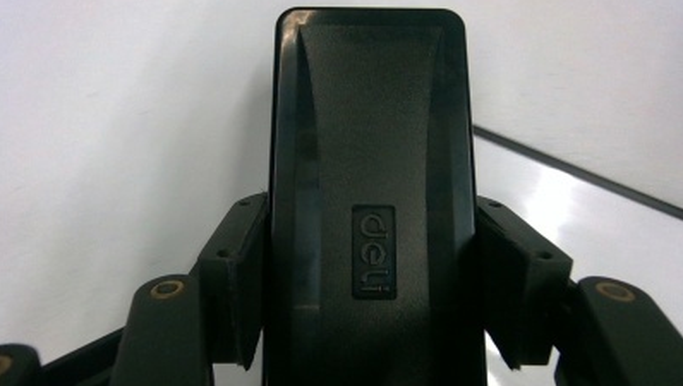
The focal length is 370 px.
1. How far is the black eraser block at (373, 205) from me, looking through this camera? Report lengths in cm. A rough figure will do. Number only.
8
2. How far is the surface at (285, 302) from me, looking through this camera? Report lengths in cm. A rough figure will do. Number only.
8
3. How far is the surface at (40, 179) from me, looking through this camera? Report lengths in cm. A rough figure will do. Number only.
13
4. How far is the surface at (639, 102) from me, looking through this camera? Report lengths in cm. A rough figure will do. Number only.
13
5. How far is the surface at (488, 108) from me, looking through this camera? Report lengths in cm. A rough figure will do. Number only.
13
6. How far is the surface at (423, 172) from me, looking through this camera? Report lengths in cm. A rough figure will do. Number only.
8
